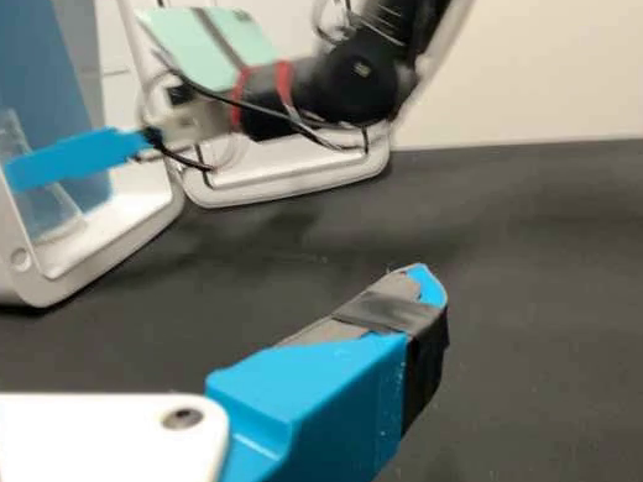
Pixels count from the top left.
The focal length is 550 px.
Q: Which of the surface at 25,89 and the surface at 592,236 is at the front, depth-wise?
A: the surface at 592,236
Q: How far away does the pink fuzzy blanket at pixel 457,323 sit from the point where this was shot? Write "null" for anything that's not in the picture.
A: null
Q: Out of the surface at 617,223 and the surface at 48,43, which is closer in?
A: the surface at 617,223
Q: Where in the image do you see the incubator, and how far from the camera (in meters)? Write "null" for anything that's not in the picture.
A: 68,249, 0.581 m
